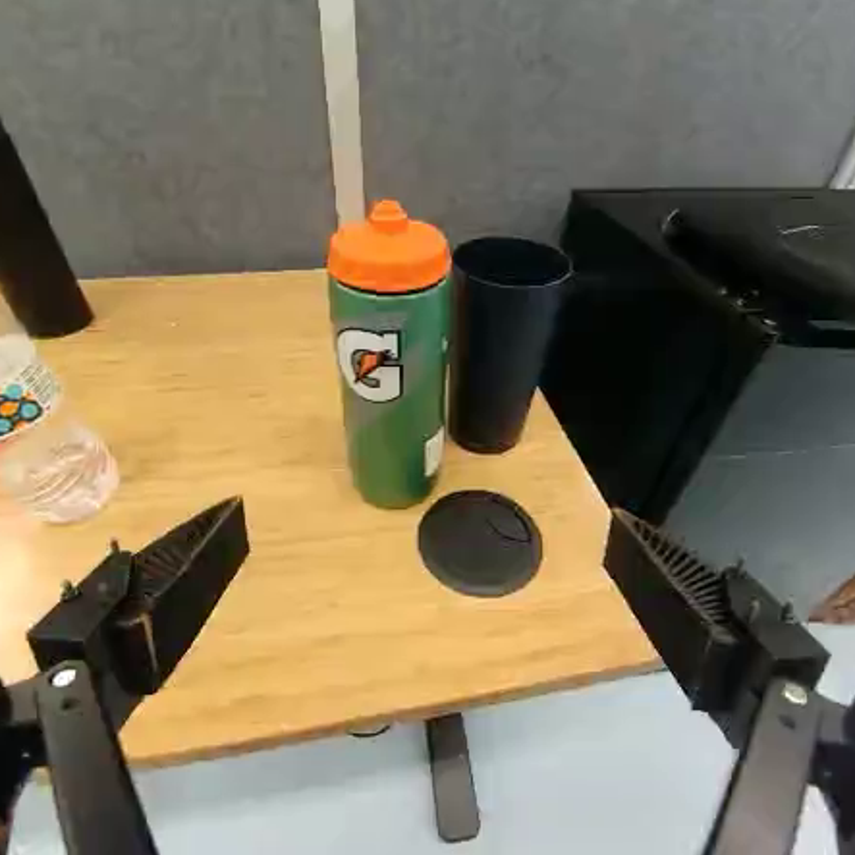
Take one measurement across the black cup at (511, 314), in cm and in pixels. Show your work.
Actual size ≈ 17.2 cm
Opposite edges: (508, 449), (514, 239)
Size in pixels = √((514 − 508)² + (449 − 239)²) = 210 px
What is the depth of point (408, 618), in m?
0.293
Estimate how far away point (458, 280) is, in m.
0.306
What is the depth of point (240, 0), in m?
0.503
